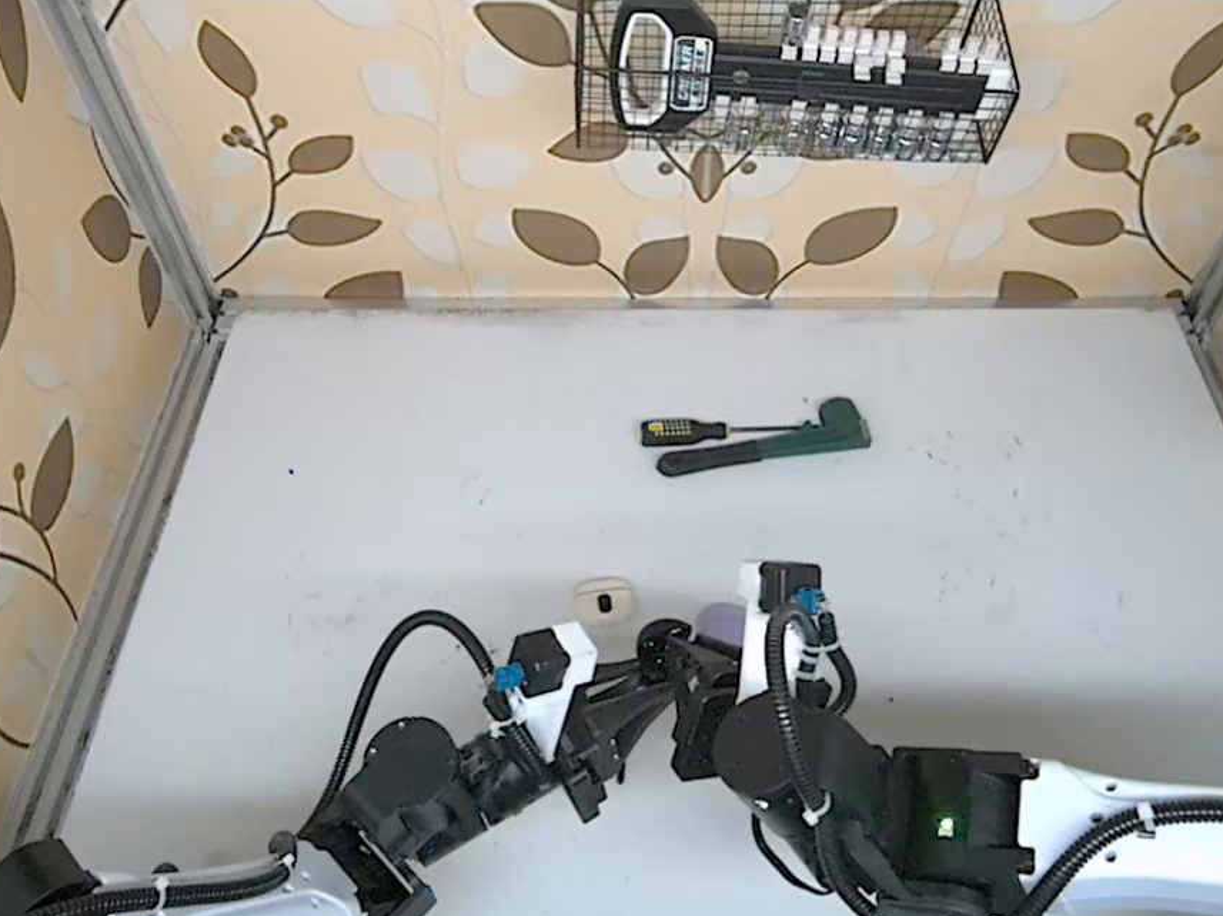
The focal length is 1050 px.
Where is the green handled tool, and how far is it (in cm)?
(839, 425), 110.4 cm
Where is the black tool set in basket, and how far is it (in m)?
(839, 82), 0.838 m
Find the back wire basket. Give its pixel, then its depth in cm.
(865, 63), 82.6 cm
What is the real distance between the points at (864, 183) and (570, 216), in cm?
32.4
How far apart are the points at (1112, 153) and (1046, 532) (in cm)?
40.7
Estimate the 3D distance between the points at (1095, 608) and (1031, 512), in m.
0.115
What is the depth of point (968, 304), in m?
1.251
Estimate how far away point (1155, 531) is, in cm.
103.3
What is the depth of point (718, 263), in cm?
122.5
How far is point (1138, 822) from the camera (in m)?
0.485
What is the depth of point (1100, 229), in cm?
117.7
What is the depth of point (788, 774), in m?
0.498
